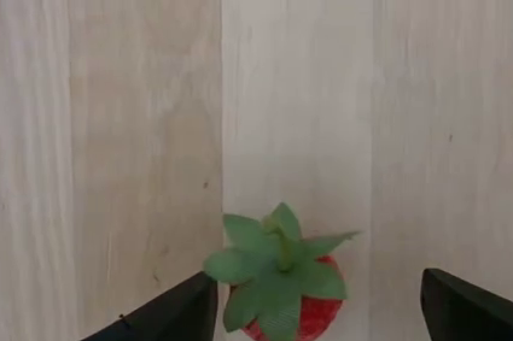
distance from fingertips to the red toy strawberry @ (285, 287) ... 1.1 centimetres
